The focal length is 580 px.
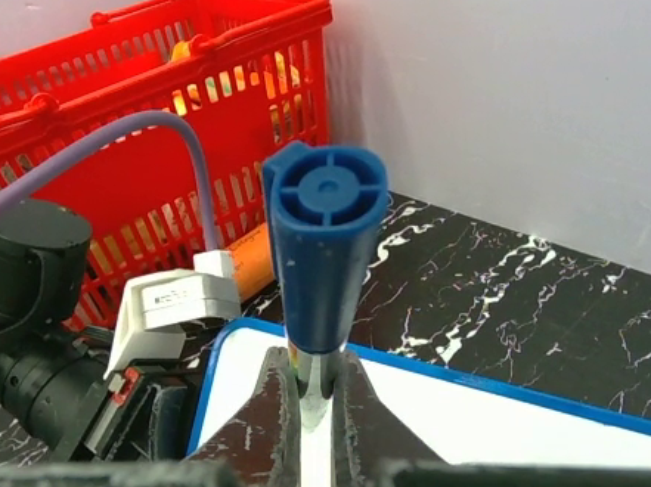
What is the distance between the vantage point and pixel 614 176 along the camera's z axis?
0.501 meters

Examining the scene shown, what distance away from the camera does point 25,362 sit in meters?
0.316

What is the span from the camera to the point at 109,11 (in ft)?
2.543

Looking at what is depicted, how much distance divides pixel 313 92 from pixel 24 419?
0.434 m

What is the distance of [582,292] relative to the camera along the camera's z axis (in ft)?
1.696

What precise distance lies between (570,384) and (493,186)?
0.787ft

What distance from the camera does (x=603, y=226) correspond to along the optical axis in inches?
21.01

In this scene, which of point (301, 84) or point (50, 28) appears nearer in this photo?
point (301, 84)

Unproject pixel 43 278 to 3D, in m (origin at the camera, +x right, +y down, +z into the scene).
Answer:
(-0.149, 0.019, 0.304)

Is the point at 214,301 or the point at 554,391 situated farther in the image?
the point at 554,391

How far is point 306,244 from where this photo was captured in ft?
0.206

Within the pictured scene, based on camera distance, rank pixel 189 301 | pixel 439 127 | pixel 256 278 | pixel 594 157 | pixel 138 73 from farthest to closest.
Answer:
pixel 138 73, pixel 439 127, pixel 256 278, pixel 594 157, pixel 189 301

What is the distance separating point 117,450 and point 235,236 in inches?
14.74

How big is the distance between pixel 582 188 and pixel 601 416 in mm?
356

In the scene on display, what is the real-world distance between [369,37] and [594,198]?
0.283 metres

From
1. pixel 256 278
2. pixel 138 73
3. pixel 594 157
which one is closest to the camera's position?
pixel 594 157

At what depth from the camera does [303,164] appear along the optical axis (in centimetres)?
6.4

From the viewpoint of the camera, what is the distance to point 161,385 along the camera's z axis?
0.956 ft

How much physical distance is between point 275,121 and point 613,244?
0.353 m

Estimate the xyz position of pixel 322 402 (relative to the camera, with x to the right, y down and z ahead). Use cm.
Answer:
(-0.1, 3.7, 13.1)

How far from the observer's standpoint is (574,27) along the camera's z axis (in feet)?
1.519

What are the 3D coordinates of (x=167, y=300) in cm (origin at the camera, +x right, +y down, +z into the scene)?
(-8.1, 2.9, 29.6)

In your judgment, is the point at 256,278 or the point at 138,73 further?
the point at 138,73
